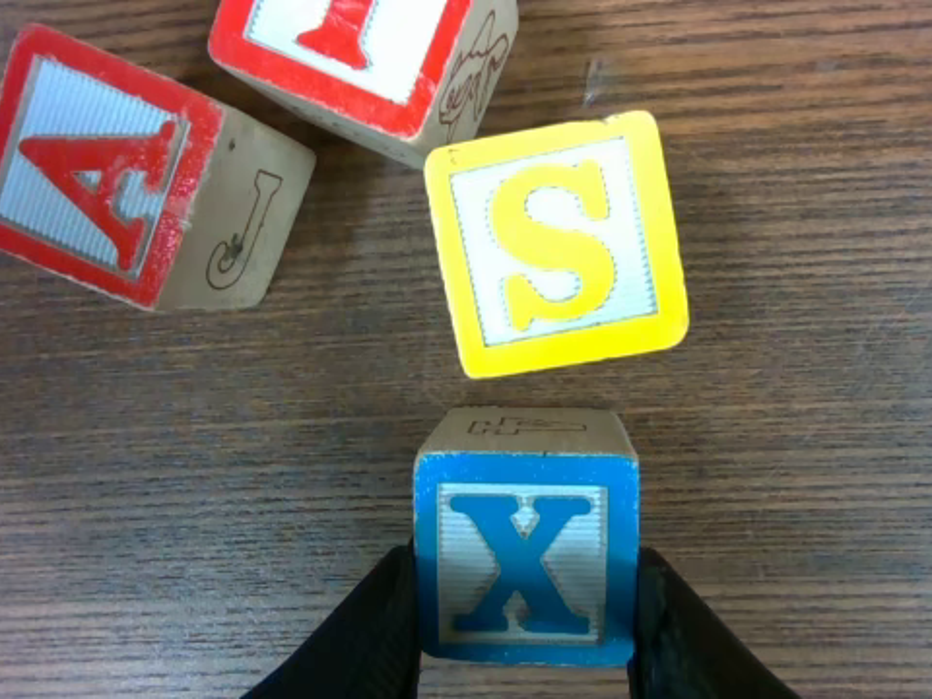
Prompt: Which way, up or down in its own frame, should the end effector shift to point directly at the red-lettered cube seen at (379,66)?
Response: up

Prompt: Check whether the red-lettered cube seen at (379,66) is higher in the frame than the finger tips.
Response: yes

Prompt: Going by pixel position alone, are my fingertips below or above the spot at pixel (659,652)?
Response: above

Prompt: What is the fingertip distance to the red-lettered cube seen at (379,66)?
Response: roughly 2.9 inches

